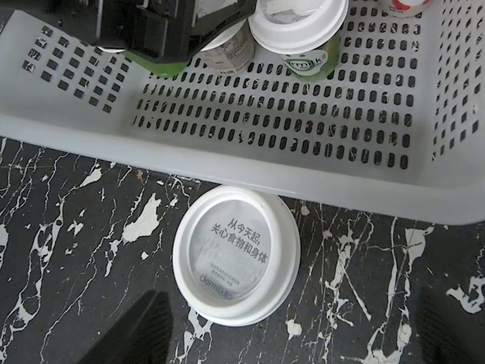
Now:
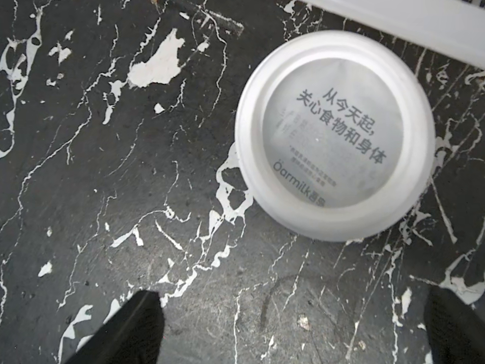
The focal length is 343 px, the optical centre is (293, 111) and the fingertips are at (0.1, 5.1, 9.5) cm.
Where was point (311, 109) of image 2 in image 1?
[220, 235]
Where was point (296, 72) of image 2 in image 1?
[208, 213]
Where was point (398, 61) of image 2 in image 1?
[261, 195]
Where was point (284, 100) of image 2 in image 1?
[203, 232]
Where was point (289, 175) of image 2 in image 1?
[210, 283]
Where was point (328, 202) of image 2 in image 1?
[234, 296]
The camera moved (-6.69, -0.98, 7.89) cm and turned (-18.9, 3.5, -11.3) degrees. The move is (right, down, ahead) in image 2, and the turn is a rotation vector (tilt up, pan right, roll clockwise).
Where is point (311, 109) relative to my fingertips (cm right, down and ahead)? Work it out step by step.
Same point in image 1: (220, 235)
Lens distortion: small
Without the rotation = (220, 235) rotated by (18.9, -3.5, 11.3) degrees = (191, 101)
Shift in x = 191 - 311 = -120 px
Pixels from centre = 191 - 293 = -102 px
Depth = (focal length * move right - pixels from centre * move ahead) / shift = (343 * (-6.69) - (-102) * 7.89) / (-120) = (-2294.67 - (-804.78)) / (-120) = -1489.89 / (-120) = 12.4 cm
Right of the camera = (x - centre x) * depth / focal length = (311 - 293) * 12.4 / 343 = 0.7 cm
Down from the camera = (y - centre y) * depth / focal length = (109 - 111) * 12.4 / 343 = -0.1 cm
From the fingertips = (right, down, depth) - fingertips = (0.7, -0.1, 12.4) - (0.1, 5.1, 9.5) = (0.6, -5.2, 2.9) cm
Between the fingers? no
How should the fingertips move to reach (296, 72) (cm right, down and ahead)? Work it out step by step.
Same point in image 1: (208, 213)
Lens distortion: small
Without the rotation = (208, 213) rotated by (18.9, -3.5, 11.3) degrees = (181, 78)
Shift in x = 181 - 296 = -115 px
Pixels from centre = 181 - 293 = -112 px
Depth = (focal length * move right - pixels from centre * move ahead) / shift = (343 * (-6.69) - (-112) * 7.89) / (-115) = (-2294.67 - (-883.68)) / (-115) = -1410.99 / (-115) = 12.3 cm
Right of the camera = (x - centre x) * depth / focal length = (296 - 293) * 12.3 / 343 = 0.1 cm
Down from the camera = (y - centre y) * depth / focal length = (72 - 111) * 12.3 / 343 = -1.4 cm
From the fingertips = (right, down, depth) - fingertips = (0.1, -1.4, 12.3) - (0.1, 5.1, 9.5) = (0.0, -6.5, 2.8) cm
Between the fingers? no
